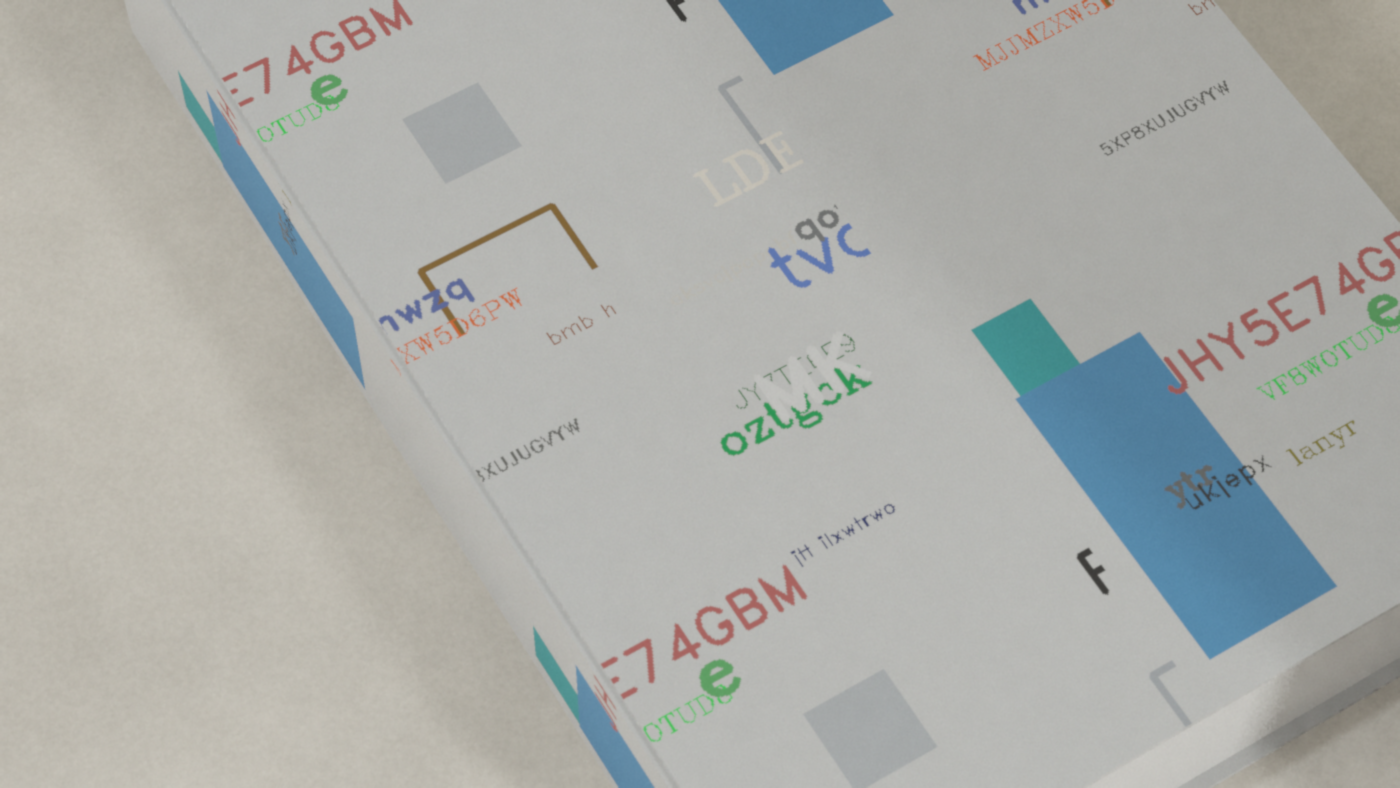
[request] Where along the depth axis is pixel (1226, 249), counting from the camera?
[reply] 42.5 centimeters
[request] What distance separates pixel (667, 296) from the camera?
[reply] 42.1 centimeters
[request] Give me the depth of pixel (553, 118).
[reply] 43.4 centimeters
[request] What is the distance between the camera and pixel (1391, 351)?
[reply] 41.8 centimeters
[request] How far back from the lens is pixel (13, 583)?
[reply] 43.4 centimeters
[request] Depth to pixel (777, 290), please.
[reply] 42.2 centimeters
